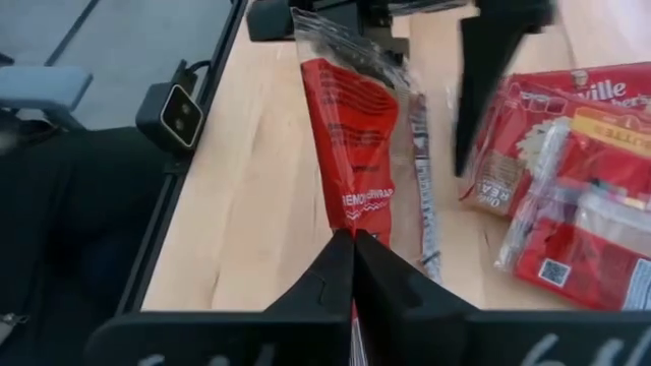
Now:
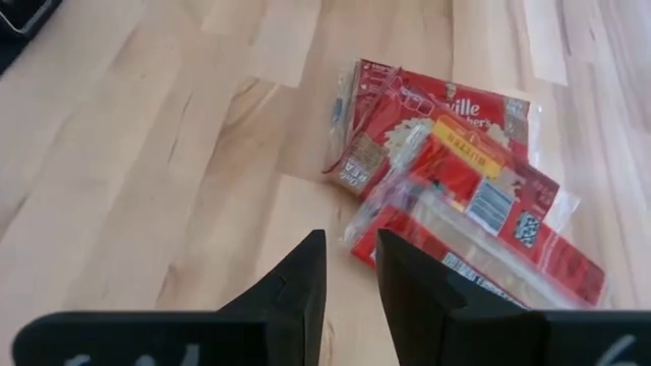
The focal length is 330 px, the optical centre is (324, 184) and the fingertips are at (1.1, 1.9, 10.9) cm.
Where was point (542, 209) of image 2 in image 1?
out of view
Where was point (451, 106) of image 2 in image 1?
[585, 94]
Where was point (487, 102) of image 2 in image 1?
[634, 75]
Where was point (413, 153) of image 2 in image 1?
[556, 156]
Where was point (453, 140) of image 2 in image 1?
[603, 132]
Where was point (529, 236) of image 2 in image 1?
out of view
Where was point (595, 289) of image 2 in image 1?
out of view
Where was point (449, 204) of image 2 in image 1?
[622, 203]
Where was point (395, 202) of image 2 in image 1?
[549, 214]
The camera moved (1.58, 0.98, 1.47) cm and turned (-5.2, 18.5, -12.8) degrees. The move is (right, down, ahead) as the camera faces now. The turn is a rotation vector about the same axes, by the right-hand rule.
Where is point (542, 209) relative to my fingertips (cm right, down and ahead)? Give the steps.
Match in image 1: out of view, so can't triangulate
Depth ≈ 24.2 cm
Right of the camera ≈ 16.2 cm
Down from the camera ≈ 1.9 cm
From the fingertips = (right, down, depth) - fingertips = (16.2, 1.9, 24.2) - (1.1, 1.9, 10.9) = (15.1, 0.0, 13.3) cm
Between the fingers? no
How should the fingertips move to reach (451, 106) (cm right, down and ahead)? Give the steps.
Match in image 1: (585, 94)
Lens distortion: small
Corrected for the turn = (585, 94) rotated by (5.2, -18.5, 12.8) degrees = (460, 121)
Disparity in y = 121 - 106 = 15 px
Pixels from centre = 121 - 184 = -63 px
Depth = (focal length × move down - pixels from centre × move ahead) / disparity = (330 × 0.98 - (-63) × 1.47) / 15 = (323.4 - (-92.61)) / 15 = 416.01 / 15 = 27.7 cm
Right of the camera = (x - centre x) × depth / focal length = (451 - 324) × 27.7 / 330 = 10.7 cm
Down from the camera = (y - centre y) × depth / focal length = (106 - 184) × 27.7 / 330 = -6.5 cm
From the fingertips = (right, down, depth) - fingertips = (10.7, -6.5, 27.7) - (1.1, 1.9, 10.9) = (9.6, -8.4, 16.8) cm
Between the fingers? no
